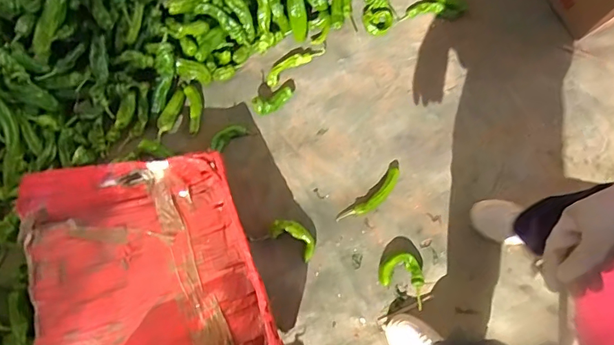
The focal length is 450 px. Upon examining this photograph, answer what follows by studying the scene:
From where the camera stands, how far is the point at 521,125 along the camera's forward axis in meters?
1.22

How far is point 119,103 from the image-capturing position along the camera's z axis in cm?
116.2

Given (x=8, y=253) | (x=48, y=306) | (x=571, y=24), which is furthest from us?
(x=571, y=24)

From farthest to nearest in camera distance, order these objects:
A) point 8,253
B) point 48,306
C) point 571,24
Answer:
point 571,24, point 8,253, point 48,306

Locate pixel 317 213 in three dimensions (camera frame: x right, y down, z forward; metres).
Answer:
(0.025, 0.104, 1.150)

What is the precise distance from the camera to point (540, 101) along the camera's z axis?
1.23m

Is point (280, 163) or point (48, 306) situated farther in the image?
point (280, 163)

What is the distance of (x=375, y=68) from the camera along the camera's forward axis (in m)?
1.26

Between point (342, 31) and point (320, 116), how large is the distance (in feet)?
0.85

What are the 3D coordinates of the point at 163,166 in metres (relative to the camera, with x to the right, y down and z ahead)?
(-0.337, -0.014, 1.061)

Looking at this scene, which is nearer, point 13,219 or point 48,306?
point 48,306

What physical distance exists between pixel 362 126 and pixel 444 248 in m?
0.38

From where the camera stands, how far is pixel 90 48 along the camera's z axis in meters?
1.16

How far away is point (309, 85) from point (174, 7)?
40.1cm

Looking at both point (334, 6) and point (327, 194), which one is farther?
point (334, 6)

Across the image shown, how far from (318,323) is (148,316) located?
15.44 inches

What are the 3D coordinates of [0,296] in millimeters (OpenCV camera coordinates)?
(-753, 305, 1113)

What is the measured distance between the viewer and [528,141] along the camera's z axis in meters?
1.20

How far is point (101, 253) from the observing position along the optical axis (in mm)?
1043

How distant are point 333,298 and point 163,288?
15.85 inches

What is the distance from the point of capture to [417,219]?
1154mm

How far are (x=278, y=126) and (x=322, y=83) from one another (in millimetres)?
174

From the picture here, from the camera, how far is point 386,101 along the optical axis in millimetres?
1238
